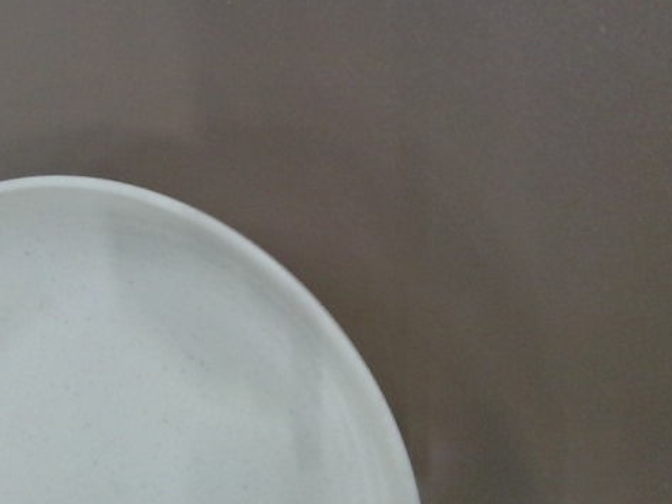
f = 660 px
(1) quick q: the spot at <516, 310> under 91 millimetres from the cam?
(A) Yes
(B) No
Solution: (B)
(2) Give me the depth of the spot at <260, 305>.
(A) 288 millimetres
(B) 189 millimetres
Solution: (B)
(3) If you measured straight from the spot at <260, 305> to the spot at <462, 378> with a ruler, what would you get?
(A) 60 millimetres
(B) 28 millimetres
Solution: (A)
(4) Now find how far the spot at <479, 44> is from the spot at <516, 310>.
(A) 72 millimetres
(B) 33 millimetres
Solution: (A)
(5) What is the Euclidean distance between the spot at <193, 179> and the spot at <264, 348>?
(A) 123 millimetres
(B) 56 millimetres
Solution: (B)
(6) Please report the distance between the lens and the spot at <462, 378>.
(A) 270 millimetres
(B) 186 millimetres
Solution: (B)
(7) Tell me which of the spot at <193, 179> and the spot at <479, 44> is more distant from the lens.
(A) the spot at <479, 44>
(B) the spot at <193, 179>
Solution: (B)
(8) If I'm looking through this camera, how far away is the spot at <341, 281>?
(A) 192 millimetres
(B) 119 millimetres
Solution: (A)
